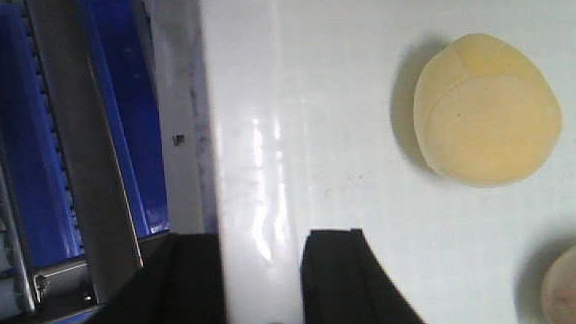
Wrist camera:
Input: Width of the peach egg-shaped toy at (x=487, y=112) please.
Output: 3.5 inches
Input: How far is the pinkish-brown toy at (x=574, y=307) from where the picture was taken?
Output: 12.2 inches
